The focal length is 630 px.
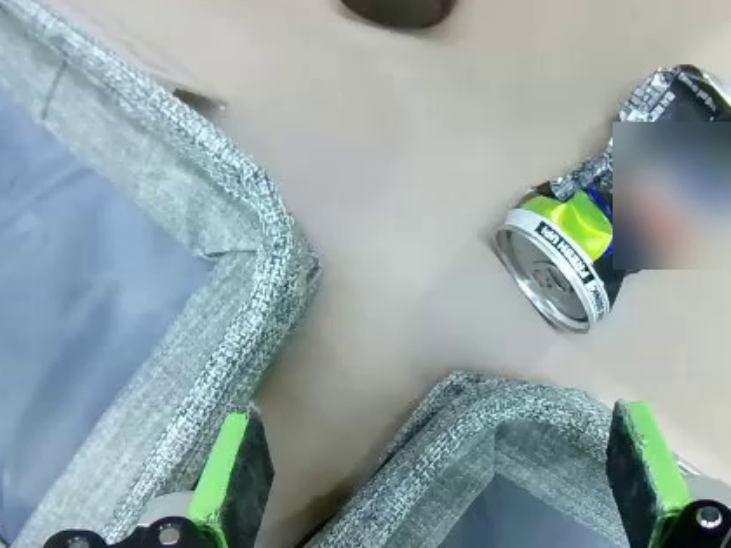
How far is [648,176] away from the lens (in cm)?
23.4

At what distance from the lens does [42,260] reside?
0.246 m

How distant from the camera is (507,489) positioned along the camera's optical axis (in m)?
0.245

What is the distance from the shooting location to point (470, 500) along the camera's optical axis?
24.2cm

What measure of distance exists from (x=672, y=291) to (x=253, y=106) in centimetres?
21.0

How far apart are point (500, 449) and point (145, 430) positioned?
13.9 cm

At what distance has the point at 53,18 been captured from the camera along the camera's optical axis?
0.158 meters

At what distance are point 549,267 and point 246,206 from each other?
120mm

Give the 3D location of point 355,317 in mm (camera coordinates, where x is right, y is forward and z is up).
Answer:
(-4, 260, -18)

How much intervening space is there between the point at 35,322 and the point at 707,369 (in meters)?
0.306

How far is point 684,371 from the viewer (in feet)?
0.874

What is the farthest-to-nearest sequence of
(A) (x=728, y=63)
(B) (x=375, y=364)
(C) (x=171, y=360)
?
(A) (x=728, y=63)
(B) (x=375, y=364)
(C) (x=171, y=360)

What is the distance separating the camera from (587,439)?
179 mm

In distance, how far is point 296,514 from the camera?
9.83 inches

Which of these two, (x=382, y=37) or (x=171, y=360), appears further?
(x=382, y=37)

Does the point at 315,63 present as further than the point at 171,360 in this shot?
Yes

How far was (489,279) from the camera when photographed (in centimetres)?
26.5

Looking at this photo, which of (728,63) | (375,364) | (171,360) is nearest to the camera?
(171,360)

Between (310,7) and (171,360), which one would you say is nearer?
(171,360)

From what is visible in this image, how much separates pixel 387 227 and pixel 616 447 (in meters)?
0.154

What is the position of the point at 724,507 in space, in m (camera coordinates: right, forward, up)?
(0.063, 0.094, -0.043)

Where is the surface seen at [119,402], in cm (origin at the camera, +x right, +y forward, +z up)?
(-10.0, 23.9, -5.2)

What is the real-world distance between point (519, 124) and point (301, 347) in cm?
13.8
